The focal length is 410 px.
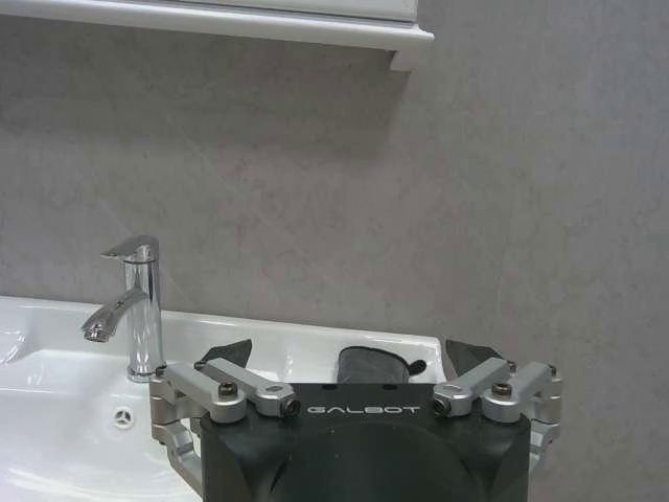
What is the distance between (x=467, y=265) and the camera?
1.947ft

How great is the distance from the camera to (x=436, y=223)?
1.904ft

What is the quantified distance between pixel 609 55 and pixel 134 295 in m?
0.682

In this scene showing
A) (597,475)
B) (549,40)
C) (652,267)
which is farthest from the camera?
(597,475)

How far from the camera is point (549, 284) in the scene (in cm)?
59.7

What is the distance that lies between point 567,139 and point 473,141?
129 mm

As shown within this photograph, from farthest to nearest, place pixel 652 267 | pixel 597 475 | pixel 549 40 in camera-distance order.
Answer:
pixel 597 475 → pixel 652 267 → pixel 549 40

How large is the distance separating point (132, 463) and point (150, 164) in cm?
39.0

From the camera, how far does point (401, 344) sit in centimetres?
58.3

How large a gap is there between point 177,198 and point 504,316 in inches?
20.04

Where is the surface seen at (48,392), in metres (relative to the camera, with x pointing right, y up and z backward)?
(-0.352, -0.173, -0.506)

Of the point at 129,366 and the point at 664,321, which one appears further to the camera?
the point at 664,321

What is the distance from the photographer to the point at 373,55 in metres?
0.533

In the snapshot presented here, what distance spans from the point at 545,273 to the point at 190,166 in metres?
0.531

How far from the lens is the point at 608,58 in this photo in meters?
0.530

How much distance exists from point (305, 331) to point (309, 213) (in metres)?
0.168

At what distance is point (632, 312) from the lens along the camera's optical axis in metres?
0.601

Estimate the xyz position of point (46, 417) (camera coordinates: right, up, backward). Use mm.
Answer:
(-352, -202, -501)

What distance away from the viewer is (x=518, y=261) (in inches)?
23.28

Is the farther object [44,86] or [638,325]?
[638,325]

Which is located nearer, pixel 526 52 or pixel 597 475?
pixel 526 52

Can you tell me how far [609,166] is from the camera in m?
0.559

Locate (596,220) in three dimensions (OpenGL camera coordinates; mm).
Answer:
(378, 49, -575)
